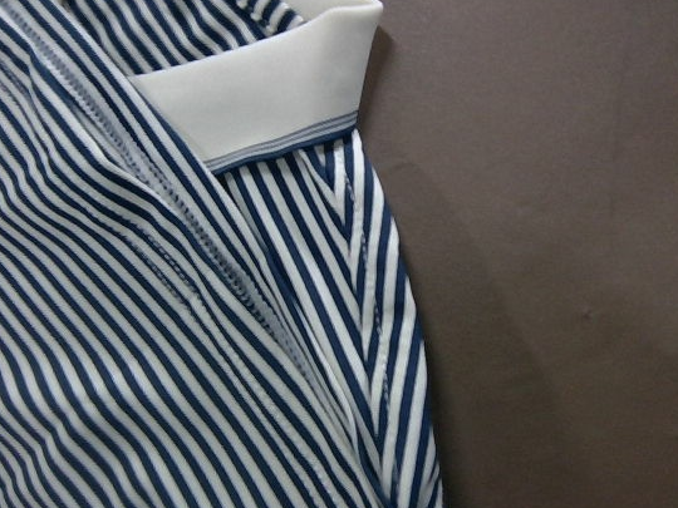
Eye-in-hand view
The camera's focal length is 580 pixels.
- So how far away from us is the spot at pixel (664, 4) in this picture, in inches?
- approximately 6.8 in
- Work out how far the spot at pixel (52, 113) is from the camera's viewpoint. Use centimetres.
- approximately 20.5 cm
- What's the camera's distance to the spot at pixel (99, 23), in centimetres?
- approximately 21.5 cm
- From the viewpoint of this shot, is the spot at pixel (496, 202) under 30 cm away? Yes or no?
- yes
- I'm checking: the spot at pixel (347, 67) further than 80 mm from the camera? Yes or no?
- yes
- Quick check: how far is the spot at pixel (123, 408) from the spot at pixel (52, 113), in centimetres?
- approximately 10.5 cm
